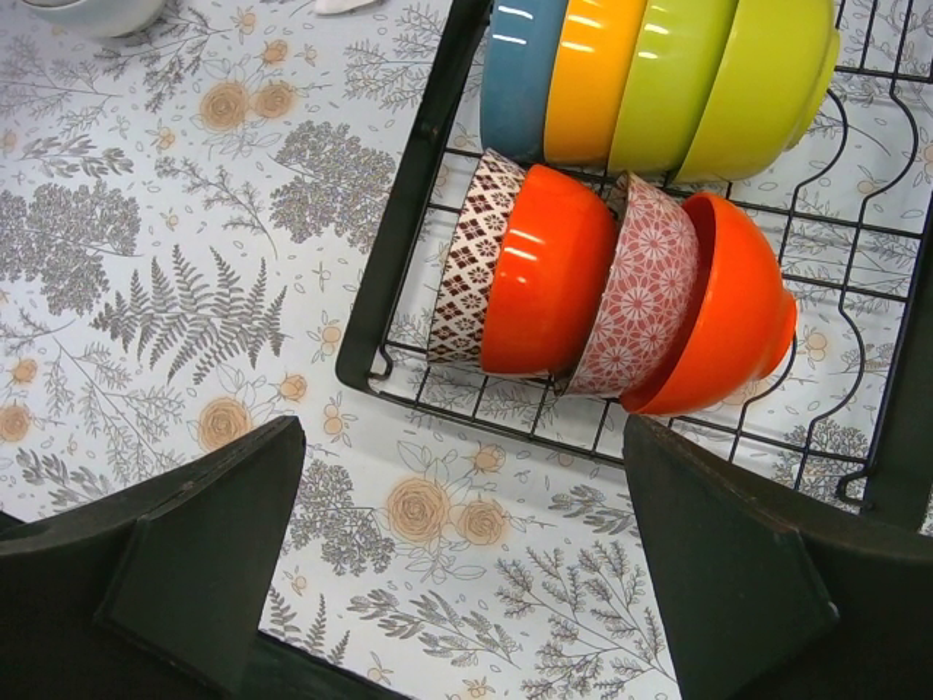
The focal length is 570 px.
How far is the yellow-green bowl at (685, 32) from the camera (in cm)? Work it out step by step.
Actual size ≈ 3.7 cm
Opposite edges: (630, 74), (709, 95)
Size in the image = √((709 - 630)² + (95 - 74)²) = 82 px
Distance from the camera = focal length × actual size / size in the image = 570 × 3.7 / 82 = 25.7 cm
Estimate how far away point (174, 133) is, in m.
0.43
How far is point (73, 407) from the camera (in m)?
0.41
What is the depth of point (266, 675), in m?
0.36
